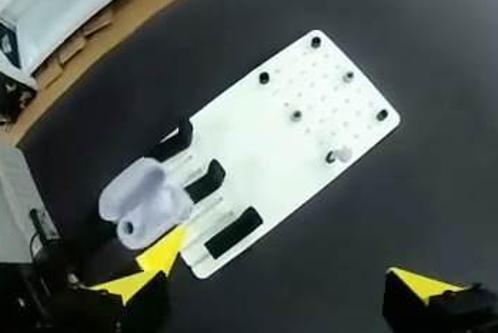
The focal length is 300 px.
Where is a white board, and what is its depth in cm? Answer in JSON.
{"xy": [273, 150], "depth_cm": 33.5}
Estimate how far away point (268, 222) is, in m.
0.324
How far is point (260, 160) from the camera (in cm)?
33.3
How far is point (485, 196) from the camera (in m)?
0.329
